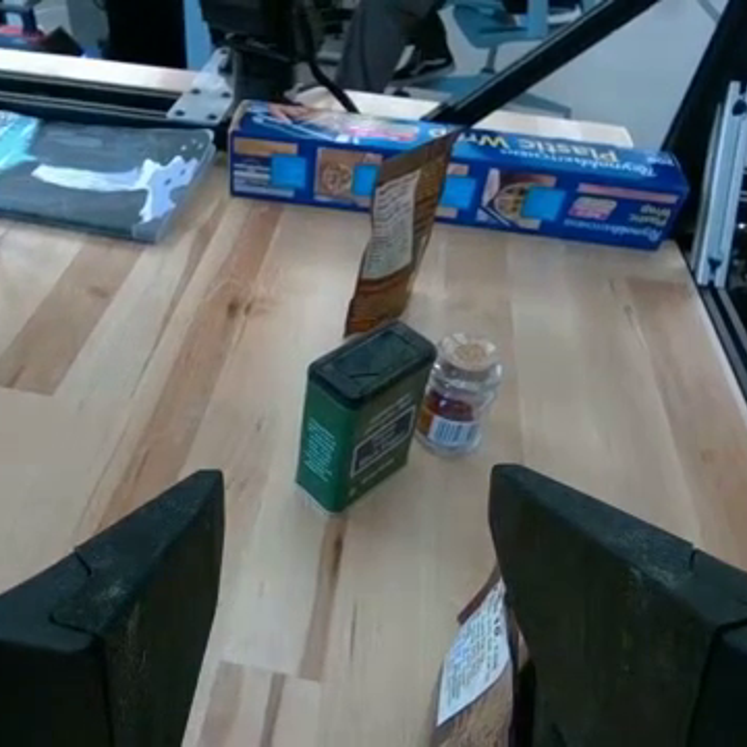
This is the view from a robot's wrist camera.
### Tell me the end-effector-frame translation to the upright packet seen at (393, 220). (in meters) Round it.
Right by 0.05 meters; up by 0.01 meters; forward by 0.30 meters

